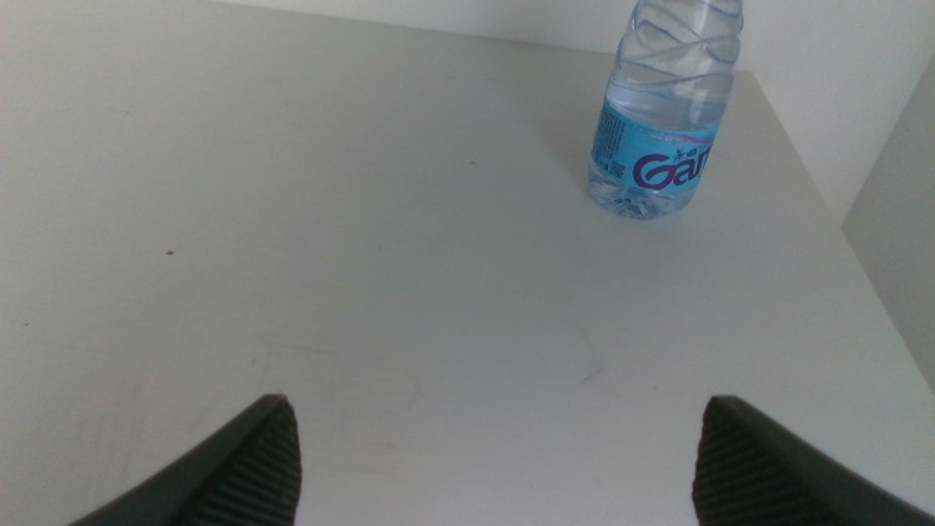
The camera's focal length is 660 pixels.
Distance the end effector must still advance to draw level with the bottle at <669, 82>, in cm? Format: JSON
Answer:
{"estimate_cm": 25.9}
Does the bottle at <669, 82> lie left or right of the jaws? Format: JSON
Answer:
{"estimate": "right"}
